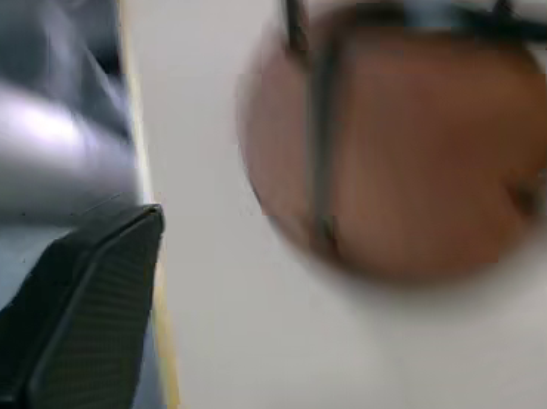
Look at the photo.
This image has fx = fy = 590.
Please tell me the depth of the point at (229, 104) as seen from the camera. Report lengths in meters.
It's 0.204 meters away.
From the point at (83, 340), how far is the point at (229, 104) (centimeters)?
Roughly 14.3 centimeters.
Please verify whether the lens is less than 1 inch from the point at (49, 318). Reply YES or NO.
NO
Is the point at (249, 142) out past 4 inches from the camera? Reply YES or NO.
YES
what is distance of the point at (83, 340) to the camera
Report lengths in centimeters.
Estimated at 7.0 centimeters.
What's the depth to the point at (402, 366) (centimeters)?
Approximately 17.9 centimeters.
